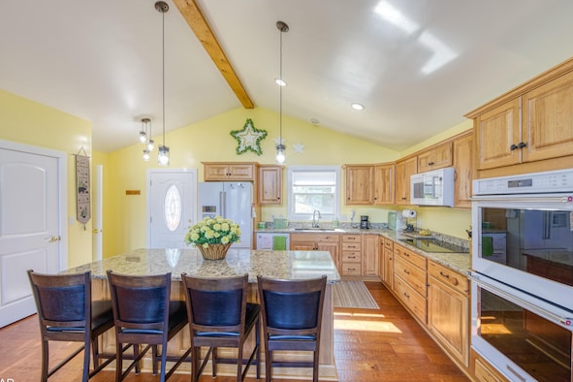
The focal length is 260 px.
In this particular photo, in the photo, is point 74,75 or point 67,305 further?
point 74,75

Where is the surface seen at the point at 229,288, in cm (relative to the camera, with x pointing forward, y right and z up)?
(151, -34, -58)

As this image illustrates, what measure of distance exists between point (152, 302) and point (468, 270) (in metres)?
2.26

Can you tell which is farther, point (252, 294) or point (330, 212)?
point (330, 212)

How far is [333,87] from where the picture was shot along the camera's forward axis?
123 inches

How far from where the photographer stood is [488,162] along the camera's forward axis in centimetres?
179

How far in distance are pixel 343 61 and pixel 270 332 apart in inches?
95.0

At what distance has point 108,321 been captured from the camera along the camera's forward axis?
5.82 feet

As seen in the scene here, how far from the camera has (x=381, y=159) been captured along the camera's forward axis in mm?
4983

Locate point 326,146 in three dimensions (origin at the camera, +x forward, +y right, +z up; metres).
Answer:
(5.07, 0.78, 0.86)

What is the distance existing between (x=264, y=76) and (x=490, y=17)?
99.9 inches

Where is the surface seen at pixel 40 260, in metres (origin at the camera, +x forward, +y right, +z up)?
(3.08, -3.05, -0.86)

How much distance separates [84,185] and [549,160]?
16.1 feet

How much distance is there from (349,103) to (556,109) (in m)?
2.26

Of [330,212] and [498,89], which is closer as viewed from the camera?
[498,89]

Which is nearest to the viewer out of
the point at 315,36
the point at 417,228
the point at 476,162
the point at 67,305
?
the point at 67,305

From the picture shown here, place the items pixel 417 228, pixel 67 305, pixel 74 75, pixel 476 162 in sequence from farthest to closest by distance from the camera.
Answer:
pixel 417 228, pixel 74 75, pixel 476 162, pixel 67 305

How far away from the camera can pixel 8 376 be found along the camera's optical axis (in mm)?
1983

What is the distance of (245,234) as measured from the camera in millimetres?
4394

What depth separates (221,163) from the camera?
15.3ft

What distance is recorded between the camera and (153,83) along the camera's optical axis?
339cm

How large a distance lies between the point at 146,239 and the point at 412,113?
16.7 ft

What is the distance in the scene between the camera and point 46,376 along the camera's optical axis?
163cm
